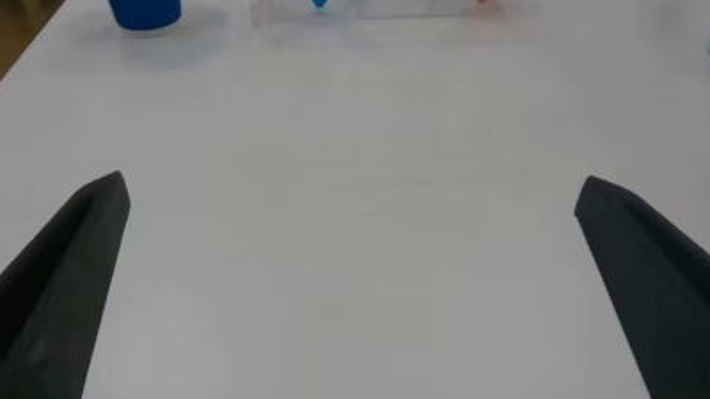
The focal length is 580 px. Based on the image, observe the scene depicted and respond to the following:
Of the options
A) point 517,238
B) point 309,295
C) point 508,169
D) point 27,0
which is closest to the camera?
point 309,295

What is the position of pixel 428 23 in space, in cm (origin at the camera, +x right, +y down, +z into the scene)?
(6.5, -15.6, 52.2)

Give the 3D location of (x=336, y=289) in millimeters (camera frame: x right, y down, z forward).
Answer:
(-10, 45, 285)

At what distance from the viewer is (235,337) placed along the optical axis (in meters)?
0.261

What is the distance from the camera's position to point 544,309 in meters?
0.281

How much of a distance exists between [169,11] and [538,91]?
0.315 m

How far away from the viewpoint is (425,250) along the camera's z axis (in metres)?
0.308

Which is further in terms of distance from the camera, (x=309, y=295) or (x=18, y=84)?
(x=18, y=84)

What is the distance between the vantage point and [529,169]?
36.5 centimetres

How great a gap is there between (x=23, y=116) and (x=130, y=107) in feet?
0.252

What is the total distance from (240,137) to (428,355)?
20.0cm

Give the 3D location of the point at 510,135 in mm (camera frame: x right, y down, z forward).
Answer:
(102, -42, 392)

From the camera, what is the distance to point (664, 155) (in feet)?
1.246

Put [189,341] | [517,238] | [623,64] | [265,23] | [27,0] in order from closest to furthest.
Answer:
[189,341], [517,238], [623,64], [265,23], [27,0]

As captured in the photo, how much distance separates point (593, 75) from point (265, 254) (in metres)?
0.304

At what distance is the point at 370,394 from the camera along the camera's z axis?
24.2 cm

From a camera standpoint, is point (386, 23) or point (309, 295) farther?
point (386, 23)

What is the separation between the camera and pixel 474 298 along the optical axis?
0.934ft

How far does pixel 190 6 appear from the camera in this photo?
0.546 metres

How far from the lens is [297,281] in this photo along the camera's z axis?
0.288 metres

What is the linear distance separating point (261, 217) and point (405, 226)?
8.1 centimetres

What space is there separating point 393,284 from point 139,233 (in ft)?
0.468

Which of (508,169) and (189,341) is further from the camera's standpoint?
(508,169)
